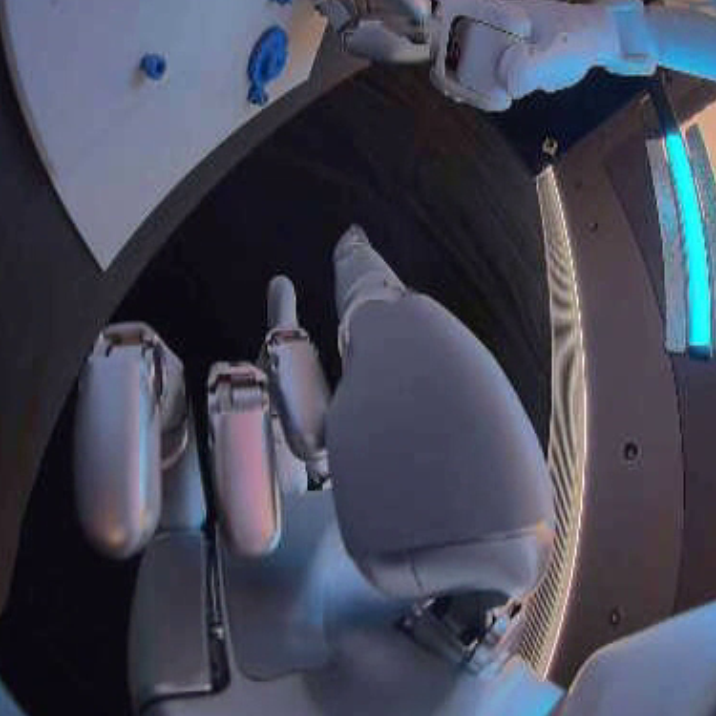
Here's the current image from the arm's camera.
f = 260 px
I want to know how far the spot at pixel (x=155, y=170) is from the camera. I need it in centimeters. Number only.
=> 16.9
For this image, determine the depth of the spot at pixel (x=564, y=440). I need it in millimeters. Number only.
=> 1221
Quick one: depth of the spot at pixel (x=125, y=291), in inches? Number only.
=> 8.7
